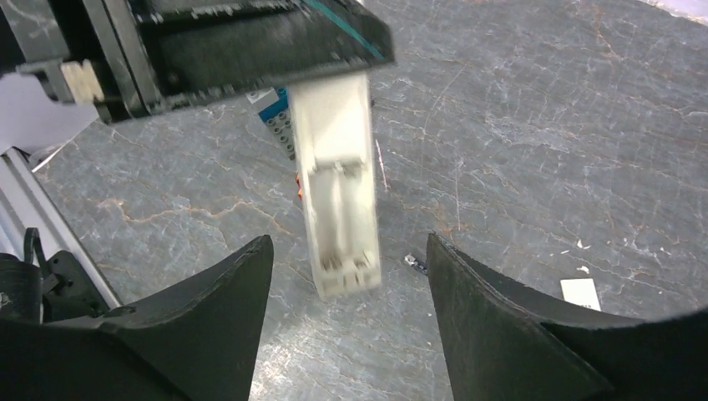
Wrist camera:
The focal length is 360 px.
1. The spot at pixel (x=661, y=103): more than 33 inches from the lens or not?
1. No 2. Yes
1
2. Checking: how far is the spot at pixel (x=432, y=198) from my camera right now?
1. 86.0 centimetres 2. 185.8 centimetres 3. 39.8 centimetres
3
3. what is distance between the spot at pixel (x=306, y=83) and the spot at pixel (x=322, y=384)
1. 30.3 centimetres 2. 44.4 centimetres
1
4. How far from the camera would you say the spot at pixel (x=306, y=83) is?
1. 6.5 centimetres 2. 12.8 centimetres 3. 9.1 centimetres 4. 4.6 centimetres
2
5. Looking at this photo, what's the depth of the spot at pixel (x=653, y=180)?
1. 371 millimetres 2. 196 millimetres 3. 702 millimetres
1
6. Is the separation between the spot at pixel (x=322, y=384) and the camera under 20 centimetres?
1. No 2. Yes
1
